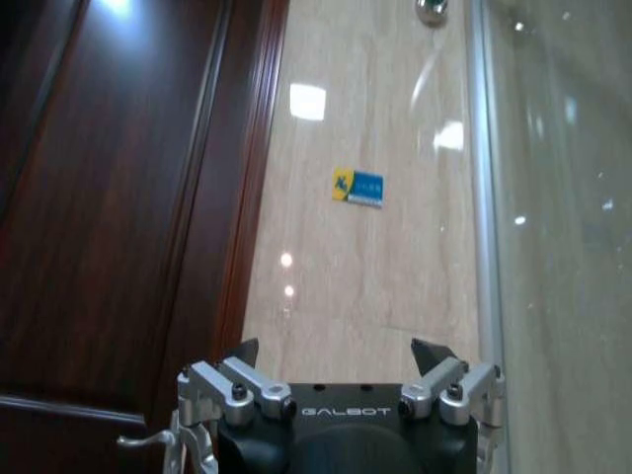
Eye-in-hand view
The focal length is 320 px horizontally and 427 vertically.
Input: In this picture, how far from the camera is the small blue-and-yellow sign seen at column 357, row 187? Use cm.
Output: The small blue-and-yellow sign seen at column 357, row 187 sits about 74.2 centimeters away.
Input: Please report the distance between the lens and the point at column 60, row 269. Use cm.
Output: It's roughly 72.8 centimeters from the lens.
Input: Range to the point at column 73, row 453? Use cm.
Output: Its depth is about 62.7 centimeters.
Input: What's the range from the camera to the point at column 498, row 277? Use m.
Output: It's 0.674 meters away.
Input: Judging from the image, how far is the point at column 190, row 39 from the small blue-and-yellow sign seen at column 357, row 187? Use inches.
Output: Roughly 23.8 inches in a straight line.
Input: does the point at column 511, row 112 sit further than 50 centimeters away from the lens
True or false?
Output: true
